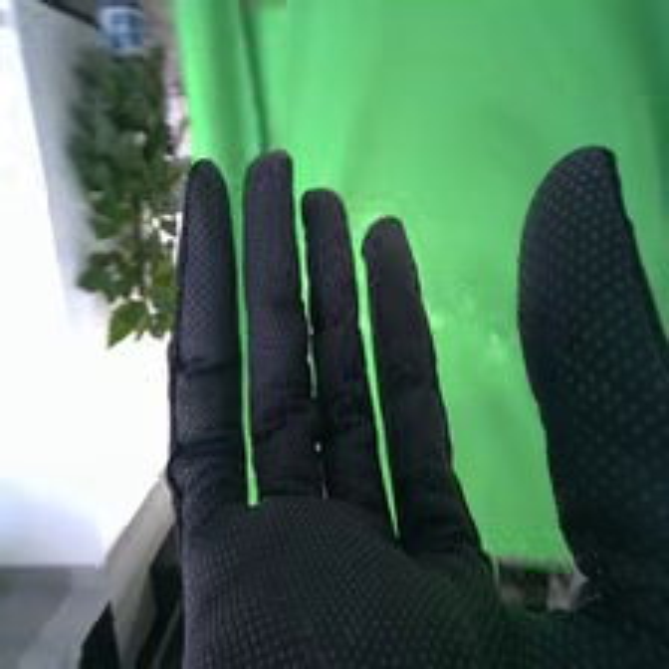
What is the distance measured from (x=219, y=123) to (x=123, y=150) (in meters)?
1.804

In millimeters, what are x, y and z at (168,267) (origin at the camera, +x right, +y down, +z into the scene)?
(-1392, -301, 2765)

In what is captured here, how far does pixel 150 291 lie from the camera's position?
107.57 inches

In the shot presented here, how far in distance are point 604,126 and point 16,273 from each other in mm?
3253

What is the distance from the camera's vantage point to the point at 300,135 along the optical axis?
1.182 m

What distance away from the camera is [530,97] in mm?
1084

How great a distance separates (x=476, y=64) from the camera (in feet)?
3.600

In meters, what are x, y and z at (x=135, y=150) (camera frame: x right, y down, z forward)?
(-1.516, -0.767, 2.513)

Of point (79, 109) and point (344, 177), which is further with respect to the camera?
point (79, 109)

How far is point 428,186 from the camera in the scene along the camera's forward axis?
118.8 centimetres

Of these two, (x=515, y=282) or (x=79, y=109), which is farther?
(x=79, y=109)

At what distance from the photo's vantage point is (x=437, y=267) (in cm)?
123.5

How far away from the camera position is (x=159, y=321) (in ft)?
9.126

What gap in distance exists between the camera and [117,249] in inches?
102.48

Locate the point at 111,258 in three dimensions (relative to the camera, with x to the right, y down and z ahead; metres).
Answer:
(-1.748, -0.322, 2.590)

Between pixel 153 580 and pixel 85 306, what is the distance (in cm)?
141.1

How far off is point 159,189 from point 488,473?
2594 millimetres

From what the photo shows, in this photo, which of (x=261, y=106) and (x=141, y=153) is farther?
(x=141, y=153)

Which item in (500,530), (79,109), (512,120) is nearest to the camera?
(512,120)

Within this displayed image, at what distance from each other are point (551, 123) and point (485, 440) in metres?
0.672

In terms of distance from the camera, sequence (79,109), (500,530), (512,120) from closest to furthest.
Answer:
(512,120) → (500,530) → (79,109)

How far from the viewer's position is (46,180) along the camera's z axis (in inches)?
88.44

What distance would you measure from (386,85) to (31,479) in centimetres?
299.1
